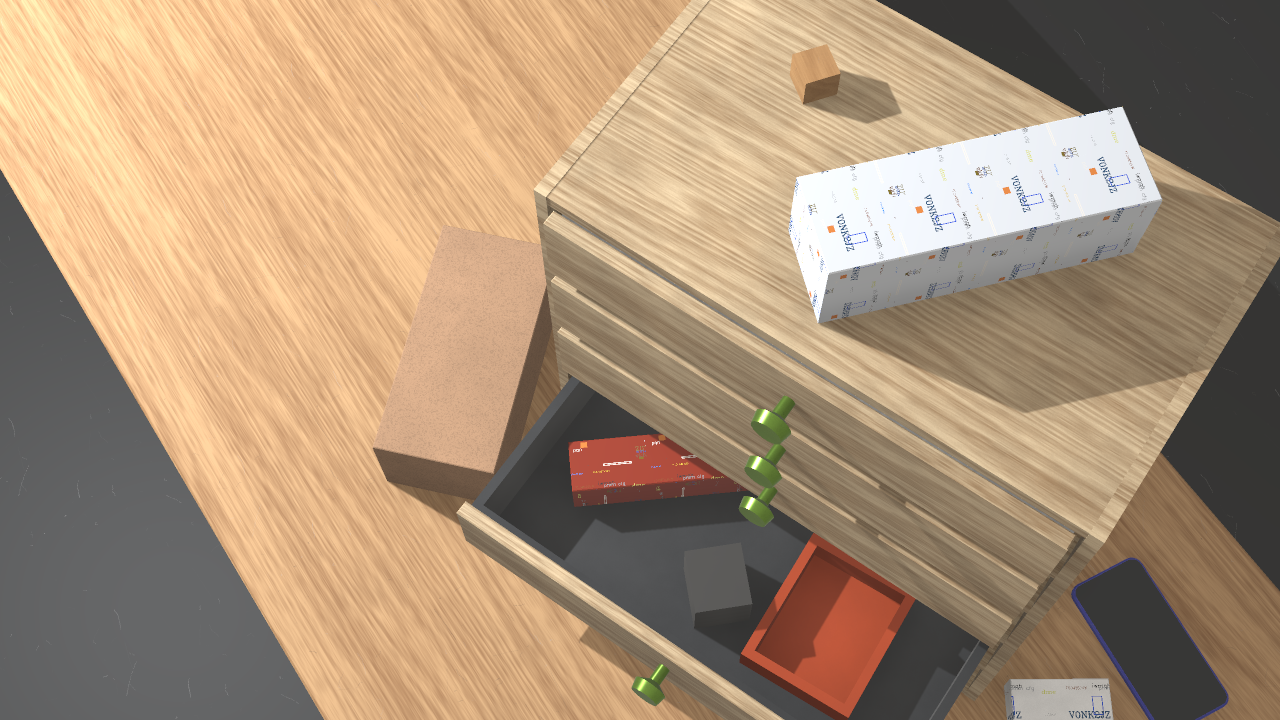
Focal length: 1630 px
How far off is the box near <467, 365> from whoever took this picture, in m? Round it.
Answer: Roughly 1.4 m.
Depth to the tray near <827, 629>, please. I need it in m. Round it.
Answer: Roughly 1.3 m from the viewpoint.
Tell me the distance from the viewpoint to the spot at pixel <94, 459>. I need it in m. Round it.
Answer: Estimated at 2.4 m.
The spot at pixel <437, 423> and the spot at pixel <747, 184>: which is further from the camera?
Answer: The spot at pixel <437, 423> lies farther out.
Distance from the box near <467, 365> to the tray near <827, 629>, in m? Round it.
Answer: I get 0.4 m.
